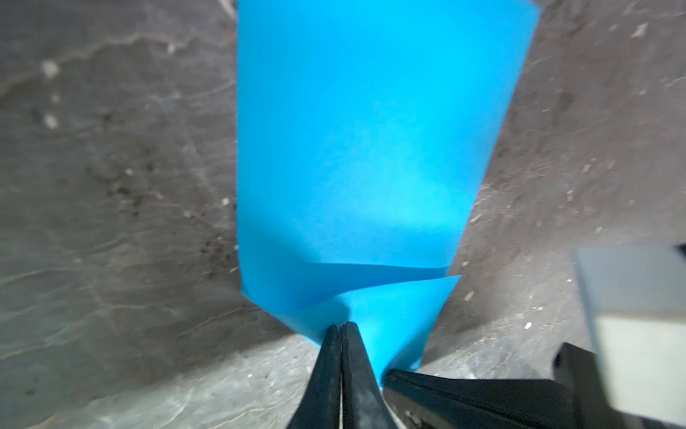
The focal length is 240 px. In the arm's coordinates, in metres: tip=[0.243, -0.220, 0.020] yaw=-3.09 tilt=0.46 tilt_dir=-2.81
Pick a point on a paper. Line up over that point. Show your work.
Paper: at (371, 148)
Spot straight below the gripper: (334, 330)
Error right in the picture ≈ 0.015 m
Error up in the picture ≈ 0.068 m
Picture right, in the arm's axes = (cos(yaw), sin(yaw)) = (cos(-3.09), sin(-3.09)) = (-0.999, -0.052)
Picture up, in the arm's axes = (-sin(yaw), cos(yaw)) = (0.052, -0.999)
Move = error right × picture right + error up × picture up = 0.015 × (-0.999, -0.052) + 0.068 × (0.052, -0.999) = (-0.011, -0.069) m
New position = tip + move = (0.243, -0.220) + (-0.011, -0.069) = (0.232, -0.289) m
Distance to move = √((-0.011)² + (-0.069)²) = 0.070 m
Lined up already (within 0.02 m)? 0.070 ≥ 0.02, so no
